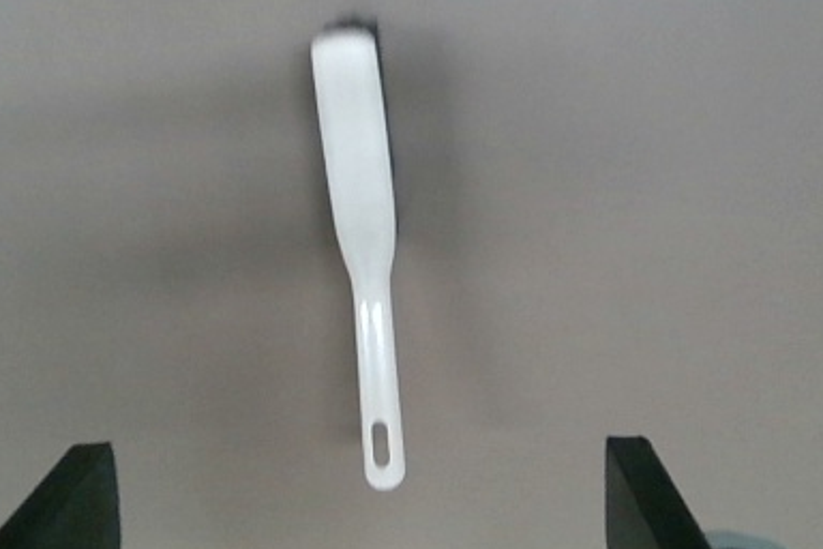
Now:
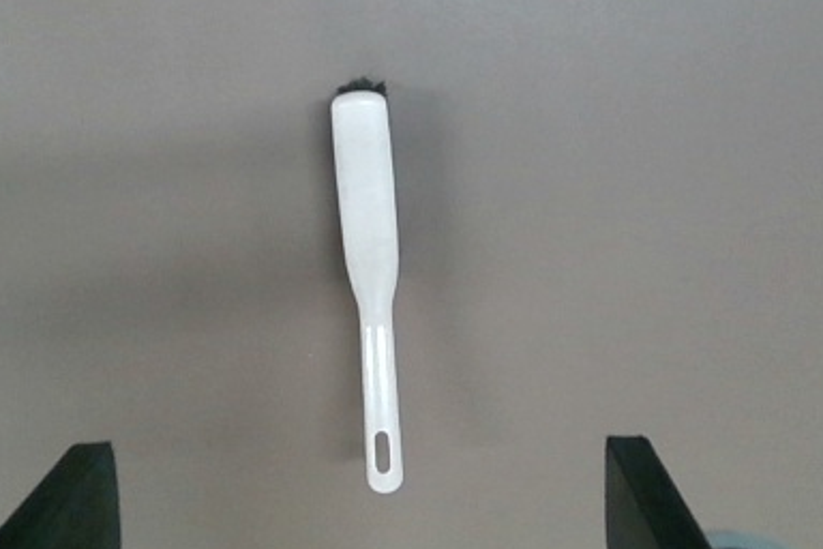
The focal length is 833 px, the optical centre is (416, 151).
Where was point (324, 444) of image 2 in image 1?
[322, 427]
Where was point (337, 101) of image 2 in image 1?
[319, 45]
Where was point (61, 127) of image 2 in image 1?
[16, 79]
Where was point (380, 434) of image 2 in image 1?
[377, 424]
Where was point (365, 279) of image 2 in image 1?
[358, 250]
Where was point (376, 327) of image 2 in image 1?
[371, 302]
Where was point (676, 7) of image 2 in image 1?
out of view
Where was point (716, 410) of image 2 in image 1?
[766, 392]
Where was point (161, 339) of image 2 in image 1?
[139, 313]
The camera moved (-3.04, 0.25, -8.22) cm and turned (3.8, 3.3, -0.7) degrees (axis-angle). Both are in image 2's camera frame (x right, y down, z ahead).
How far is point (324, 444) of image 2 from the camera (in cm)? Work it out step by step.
Same point in image 1: (322, 427)
Lens distortion: small
With the camera's turn undone = (322, 427) rotated by (-3.8, -3.3, 0.7) degrees = (266, 491)
Shift in x = 266 - 324 = -58 px
Pixels from centre = 266 - 416 = -150 px
Depth = (focal length · move right - pixels from centre · move ahead) / shift = (833 · (-3.04) - (-150) · (-8.22)) / (-58) = (-2532.32 - 1233) / (-58) = -3765.32 / (-58) = 64.9 cm
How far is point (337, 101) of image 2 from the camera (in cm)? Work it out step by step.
Same point in image 1: (319, 45)
Lens distortion: small
With the camera's turn undone = (319, 45) rotated by (-3.8, -3.3, 0.7) degrees = (272, 99)
Shift in x = 272 - 337 = -65 px
Pixels from centre = 272 - 416 = -144 px
Depth = (focal length · move right - pixels from centre · move ahead) / shift = (833 · (-3.04) - (-144) · (-8.22)) / (-65) = (-2532.32 - 1183.68) / (-65) = -3716 / (-65) = 57.2 cm
